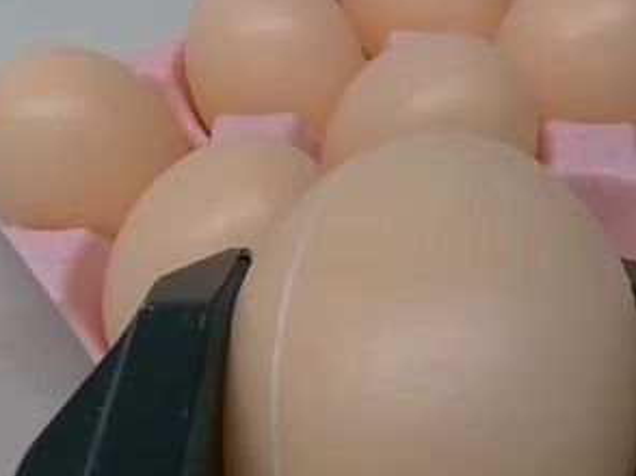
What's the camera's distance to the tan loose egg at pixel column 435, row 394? 6.9 centimeters.
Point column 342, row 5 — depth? 21.5 centimeters.
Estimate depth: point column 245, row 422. 7.4 centimeters.
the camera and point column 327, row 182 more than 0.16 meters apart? No.
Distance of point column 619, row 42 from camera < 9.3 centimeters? No.
